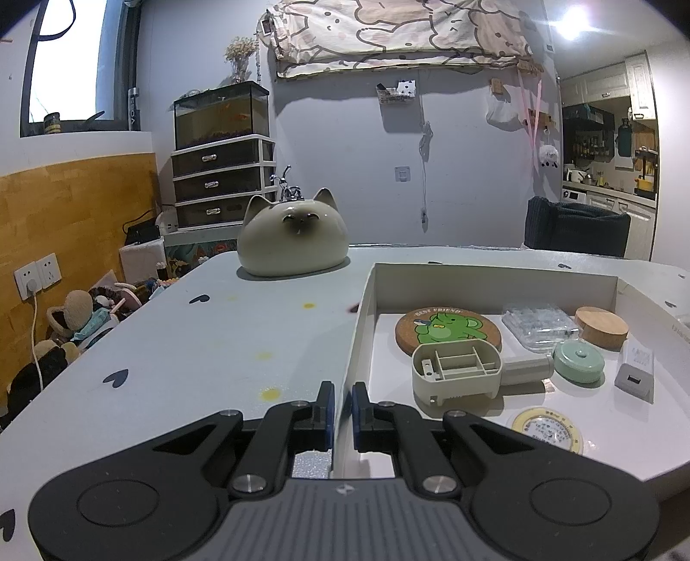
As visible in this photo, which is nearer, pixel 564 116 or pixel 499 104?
pixel 499 104

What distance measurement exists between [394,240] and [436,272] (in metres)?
0.91

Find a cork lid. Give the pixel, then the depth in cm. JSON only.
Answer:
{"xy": [601, 325], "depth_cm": 25.4}

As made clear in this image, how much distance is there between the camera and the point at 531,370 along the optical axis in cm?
20.7

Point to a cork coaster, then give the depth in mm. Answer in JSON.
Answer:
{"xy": [448, 330], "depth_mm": 283}

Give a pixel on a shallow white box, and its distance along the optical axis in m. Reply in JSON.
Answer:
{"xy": [492, 281], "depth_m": 0.322}

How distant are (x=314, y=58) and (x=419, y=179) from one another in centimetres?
60.7

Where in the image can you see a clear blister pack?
(538,325)

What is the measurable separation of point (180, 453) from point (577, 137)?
156.84 inches

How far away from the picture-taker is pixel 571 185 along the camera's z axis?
7.357 ft

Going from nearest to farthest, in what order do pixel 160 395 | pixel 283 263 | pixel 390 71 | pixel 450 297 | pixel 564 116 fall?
1. pixel 160 395
2. pixel 450 297
3. pixel 283 263
4. pixel 390 71
5. pixel 564 116

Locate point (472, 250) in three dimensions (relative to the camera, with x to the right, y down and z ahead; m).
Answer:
(0.246, -0.124, 0.574)

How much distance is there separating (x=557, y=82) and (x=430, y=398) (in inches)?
55.74

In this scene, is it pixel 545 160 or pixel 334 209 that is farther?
pixel 545 160

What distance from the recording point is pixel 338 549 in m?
0.04

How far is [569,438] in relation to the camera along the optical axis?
0.14m

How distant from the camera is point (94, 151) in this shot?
2.505 ft

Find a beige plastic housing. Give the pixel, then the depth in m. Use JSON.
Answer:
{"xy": [456, 373], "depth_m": 0.210}

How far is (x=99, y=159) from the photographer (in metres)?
0.79

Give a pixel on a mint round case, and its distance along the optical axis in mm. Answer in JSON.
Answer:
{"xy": [578, 360], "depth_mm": 212}

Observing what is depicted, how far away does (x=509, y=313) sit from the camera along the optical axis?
29.7 cm

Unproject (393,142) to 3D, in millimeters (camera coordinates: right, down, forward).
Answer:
(181, -629, 1045)

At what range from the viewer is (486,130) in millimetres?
973
